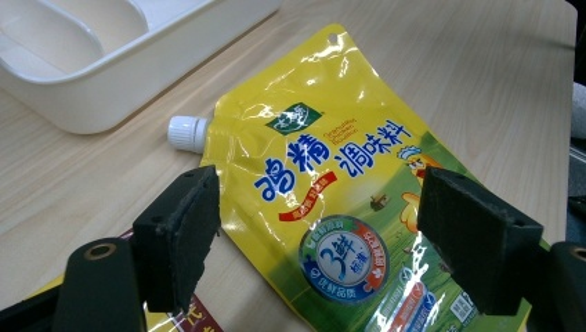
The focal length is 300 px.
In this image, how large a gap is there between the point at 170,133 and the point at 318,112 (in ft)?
0.297

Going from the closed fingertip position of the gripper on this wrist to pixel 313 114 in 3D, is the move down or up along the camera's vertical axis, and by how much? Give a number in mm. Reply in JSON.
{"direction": "up", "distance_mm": 41}

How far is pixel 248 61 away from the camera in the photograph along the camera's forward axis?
235 millimetres

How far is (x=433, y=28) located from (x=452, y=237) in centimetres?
28.9

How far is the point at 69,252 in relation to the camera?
0.143 meters

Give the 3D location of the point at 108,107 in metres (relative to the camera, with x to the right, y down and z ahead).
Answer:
(-0.102, -0.033, 0.164)

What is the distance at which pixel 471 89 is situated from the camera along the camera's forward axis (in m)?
0.259

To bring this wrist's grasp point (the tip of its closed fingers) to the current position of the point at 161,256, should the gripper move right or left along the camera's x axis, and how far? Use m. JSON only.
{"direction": "left", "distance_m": 0.037}

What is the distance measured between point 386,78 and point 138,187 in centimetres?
20.2

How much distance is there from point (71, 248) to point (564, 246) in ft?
0.610

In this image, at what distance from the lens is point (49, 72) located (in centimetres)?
19.5

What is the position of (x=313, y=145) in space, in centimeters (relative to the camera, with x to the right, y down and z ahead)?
(1.2, -1.2, 17.4)

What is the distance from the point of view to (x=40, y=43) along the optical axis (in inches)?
7.54

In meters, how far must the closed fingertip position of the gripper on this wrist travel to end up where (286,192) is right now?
0.050

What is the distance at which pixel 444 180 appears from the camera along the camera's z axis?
90 millimetres

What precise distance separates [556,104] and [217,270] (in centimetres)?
31.5

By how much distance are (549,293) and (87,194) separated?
191 millimetres

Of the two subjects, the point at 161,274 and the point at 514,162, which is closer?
the point at 161,274

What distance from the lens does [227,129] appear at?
17.8cm

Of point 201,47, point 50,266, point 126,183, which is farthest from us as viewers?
point 201,47

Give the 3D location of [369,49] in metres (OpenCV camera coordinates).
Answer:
(0.069, -0.105, 0.268)

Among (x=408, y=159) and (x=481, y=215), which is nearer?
(x=481, y=215)

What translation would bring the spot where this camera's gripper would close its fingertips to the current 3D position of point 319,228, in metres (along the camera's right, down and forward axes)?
(0.004, 0.024, 0.037)

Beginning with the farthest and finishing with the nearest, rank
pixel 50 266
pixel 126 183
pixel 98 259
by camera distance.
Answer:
pixel 126 183 → pixel 50 266 → pixel 98 259

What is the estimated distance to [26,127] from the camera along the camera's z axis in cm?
17.6

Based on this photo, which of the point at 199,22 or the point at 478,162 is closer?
the point at 199,22

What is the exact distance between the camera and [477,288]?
0.247ft
